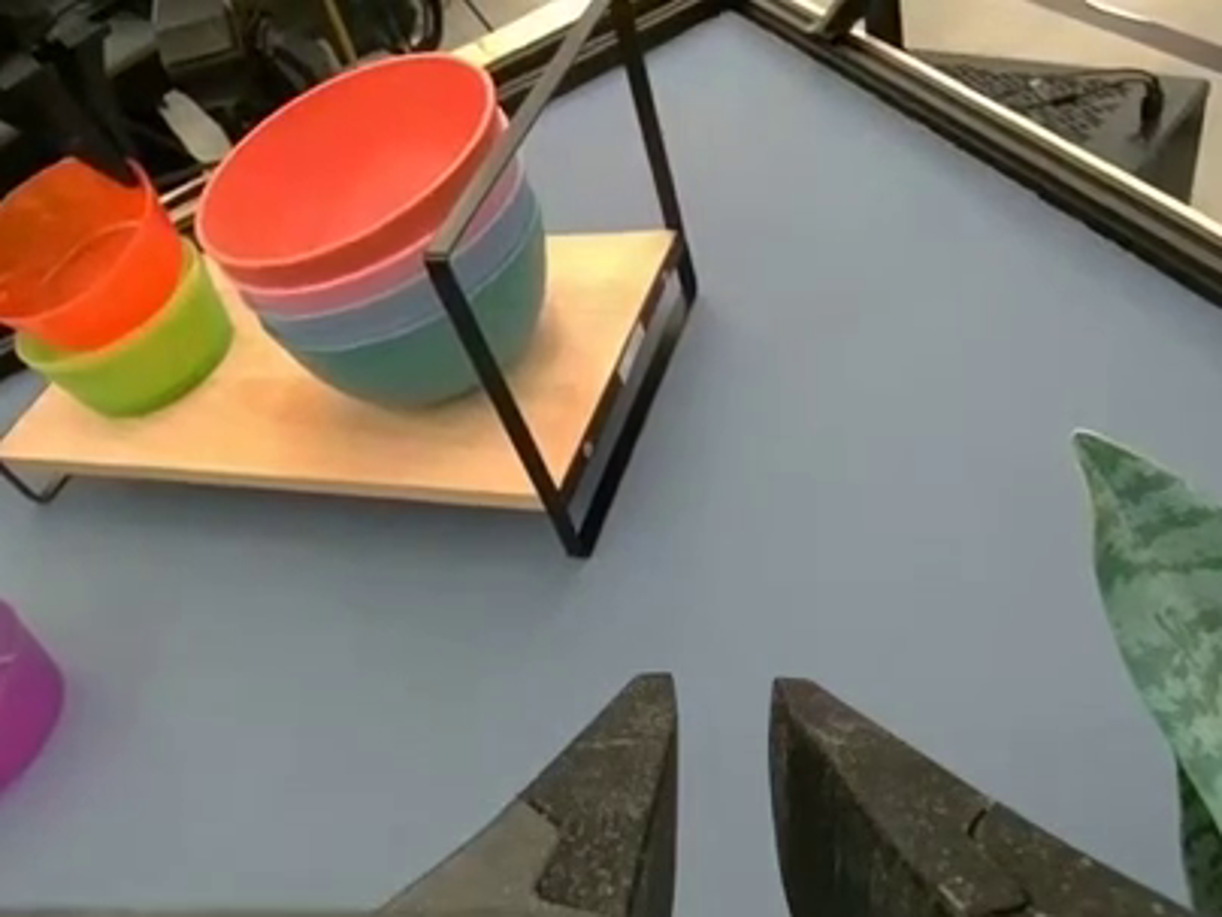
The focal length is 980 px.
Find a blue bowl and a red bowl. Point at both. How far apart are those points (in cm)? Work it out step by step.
Blue bowl: pixel (403, 373), depth ≈ 44.7 cm
Red bowl: pixel (337, 186), depth ≈ 47.2 cm
Offset across the image ≈ 10.4 cm
Depth offset = 47.2 - 44.7 = 2.5 cm
Total distance = sqrt(offset across the image^2 + depth offset^2) = sqrt(10.4^2 + 2.5^2) = 10.7 cm
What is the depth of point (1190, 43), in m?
2.033
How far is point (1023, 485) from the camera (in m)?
0.429
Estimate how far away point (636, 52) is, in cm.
45.9
